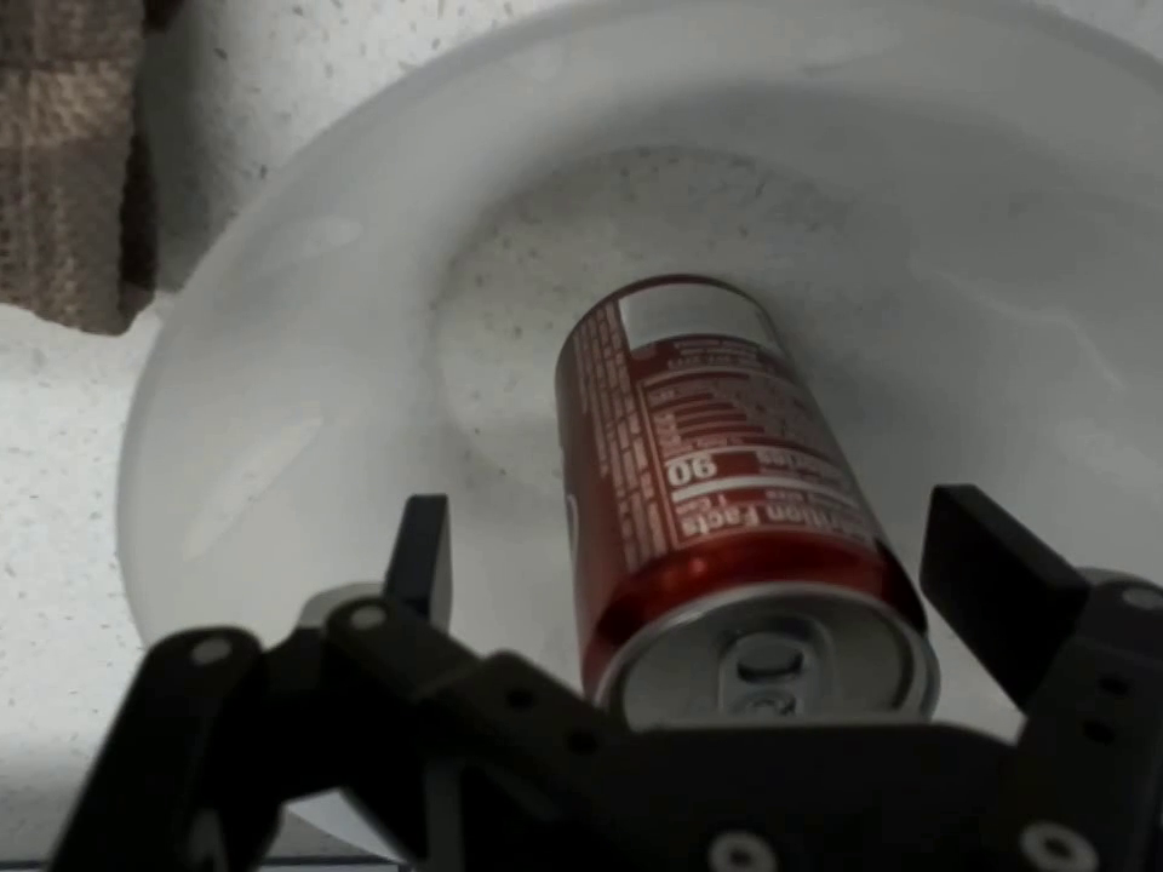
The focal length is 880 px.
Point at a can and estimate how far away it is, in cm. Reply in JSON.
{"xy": [748, 603], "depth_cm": 13.2}
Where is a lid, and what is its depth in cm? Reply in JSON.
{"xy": [769, 652], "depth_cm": 13.7}
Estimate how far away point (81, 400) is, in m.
0.231
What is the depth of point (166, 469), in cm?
14.2
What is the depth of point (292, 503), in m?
0.200
